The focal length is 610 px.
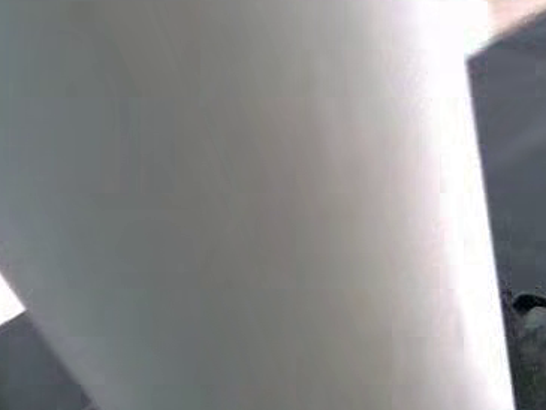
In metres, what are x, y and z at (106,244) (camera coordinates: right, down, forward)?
(-0.013, 0.003, 0.047)

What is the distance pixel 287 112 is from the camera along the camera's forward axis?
43mm

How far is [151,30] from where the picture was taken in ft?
0.130

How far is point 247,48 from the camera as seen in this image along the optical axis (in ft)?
0.132

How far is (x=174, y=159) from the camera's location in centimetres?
4.3

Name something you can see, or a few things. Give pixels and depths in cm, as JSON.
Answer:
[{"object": "leg", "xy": [268, 250], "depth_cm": 4.7}]

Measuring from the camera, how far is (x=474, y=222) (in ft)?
0.172

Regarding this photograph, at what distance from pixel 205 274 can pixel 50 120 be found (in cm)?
1.6

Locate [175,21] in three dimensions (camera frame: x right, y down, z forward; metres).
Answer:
(-0.006, -0.011, 0.039)

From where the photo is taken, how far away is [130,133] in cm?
4.3

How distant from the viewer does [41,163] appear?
4.5cm

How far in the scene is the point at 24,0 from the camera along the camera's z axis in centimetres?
3.9
